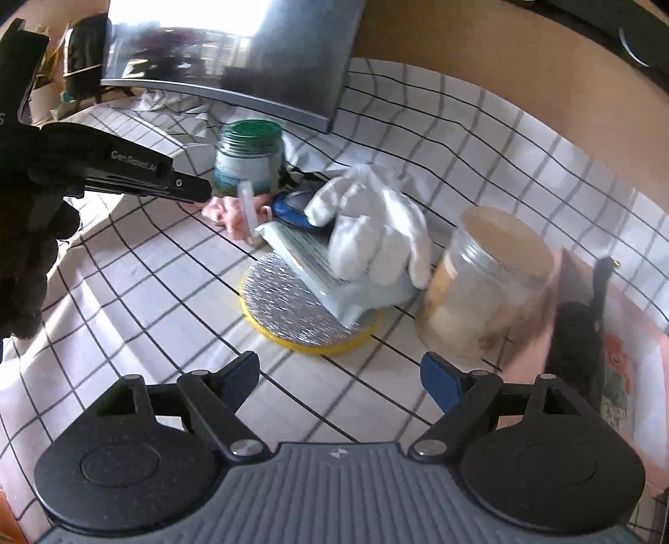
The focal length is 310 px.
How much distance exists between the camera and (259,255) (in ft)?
0.894

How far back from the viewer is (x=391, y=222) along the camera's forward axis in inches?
9.93

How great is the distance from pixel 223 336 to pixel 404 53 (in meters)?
0.373

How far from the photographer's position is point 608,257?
19.9 centimetres

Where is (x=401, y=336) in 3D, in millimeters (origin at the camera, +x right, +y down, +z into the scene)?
(48, 39, 237)

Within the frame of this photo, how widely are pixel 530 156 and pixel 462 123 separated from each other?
8.9 cm

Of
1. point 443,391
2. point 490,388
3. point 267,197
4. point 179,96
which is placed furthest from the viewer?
point 179,96

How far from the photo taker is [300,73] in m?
0.266

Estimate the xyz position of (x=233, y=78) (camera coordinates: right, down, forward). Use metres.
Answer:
(-0.135, -0.262, 0.315)

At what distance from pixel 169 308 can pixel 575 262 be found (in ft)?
1.237

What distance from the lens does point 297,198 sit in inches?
10.65

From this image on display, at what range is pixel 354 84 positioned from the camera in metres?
0.359

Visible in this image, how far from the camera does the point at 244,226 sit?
0.903 ft

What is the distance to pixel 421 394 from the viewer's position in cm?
20.5

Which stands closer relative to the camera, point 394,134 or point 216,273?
point 216,273

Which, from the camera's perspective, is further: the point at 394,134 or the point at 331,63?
the point at 394,134

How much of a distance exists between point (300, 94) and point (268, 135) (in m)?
0.057
